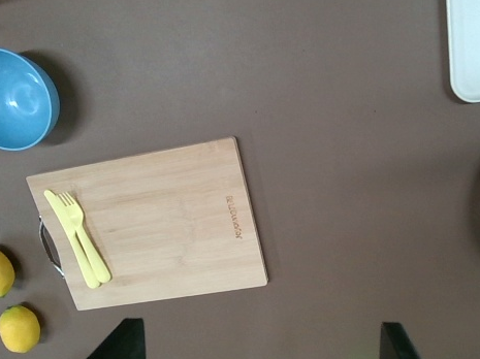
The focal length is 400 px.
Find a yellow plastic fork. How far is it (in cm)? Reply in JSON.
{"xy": [72, 208], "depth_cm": 60.9}
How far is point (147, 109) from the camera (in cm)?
57.6
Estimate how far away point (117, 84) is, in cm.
56.8
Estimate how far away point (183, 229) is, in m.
0.615
